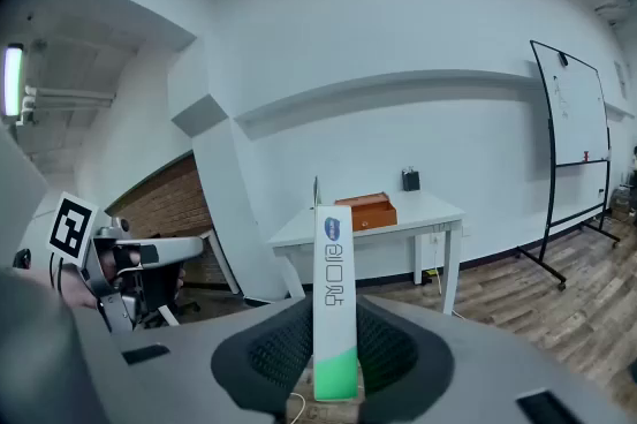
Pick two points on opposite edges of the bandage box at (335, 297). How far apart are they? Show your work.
Physical size ~ 2.4 cm
Edges: (313, 297), (355, 297)
Apparent size = 355 - 313 = 42 px
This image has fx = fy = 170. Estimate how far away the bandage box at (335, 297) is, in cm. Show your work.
Depth = focal length * physical size / apparent size = 170 * 2.4 / 42 = 9.7 cm
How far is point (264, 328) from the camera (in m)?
0.065
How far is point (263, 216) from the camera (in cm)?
135.4
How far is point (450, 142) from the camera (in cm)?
113.6
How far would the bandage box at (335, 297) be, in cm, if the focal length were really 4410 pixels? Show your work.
Depth = focal length * physical size / apparent size = 4410 * 2.4 / 42 = 252.0 cm
